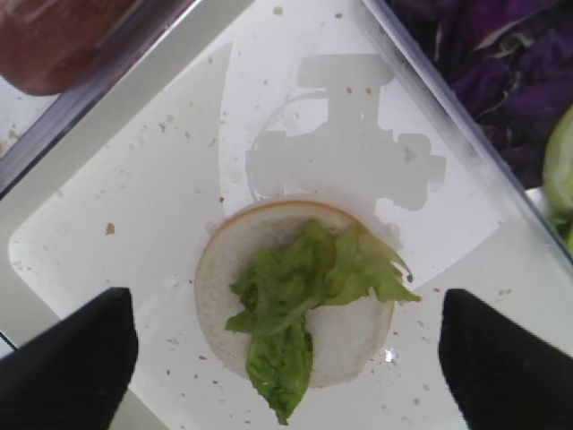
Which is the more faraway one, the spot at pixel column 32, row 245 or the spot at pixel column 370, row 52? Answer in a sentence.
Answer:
The spot at pixel column 32, row 245 is the farther one.
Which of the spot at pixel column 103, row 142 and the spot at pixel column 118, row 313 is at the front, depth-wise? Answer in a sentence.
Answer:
The nearer one is the spot at pixel column 118, row 313.
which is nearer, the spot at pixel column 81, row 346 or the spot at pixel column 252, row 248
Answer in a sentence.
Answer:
The spot at pixel column 81, row 346 is in front.
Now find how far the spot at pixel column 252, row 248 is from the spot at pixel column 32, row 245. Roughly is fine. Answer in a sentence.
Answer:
I'd say 122mm.
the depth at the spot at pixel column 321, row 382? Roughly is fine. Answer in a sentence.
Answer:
The camera is 216mm from the spot at pixel column 321, row 382.
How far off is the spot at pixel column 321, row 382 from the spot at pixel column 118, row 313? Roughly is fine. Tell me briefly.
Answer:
Roughly 138mm.
